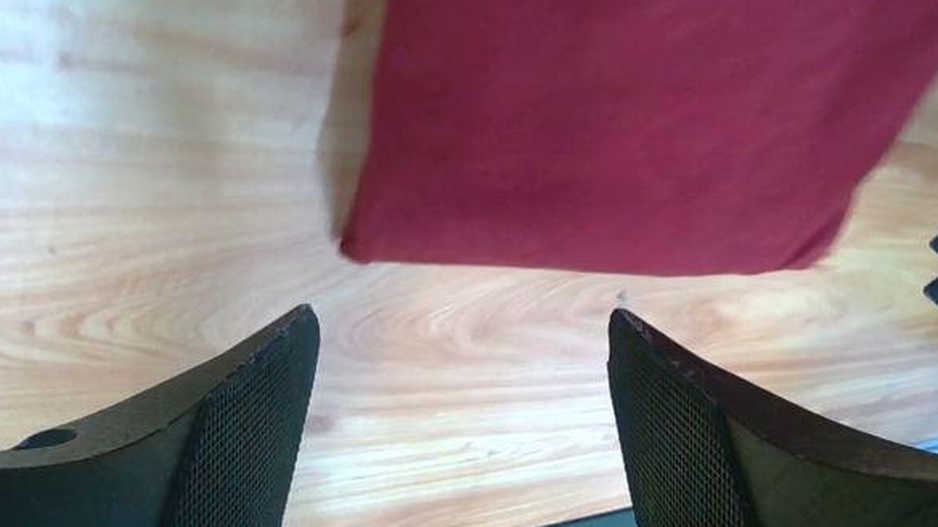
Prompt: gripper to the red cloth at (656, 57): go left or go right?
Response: right

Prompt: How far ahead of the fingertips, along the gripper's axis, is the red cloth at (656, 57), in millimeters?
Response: 78 millimeters

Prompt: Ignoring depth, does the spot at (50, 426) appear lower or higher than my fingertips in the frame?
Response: lower

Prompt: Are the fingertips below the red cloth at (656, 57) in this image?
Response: yes

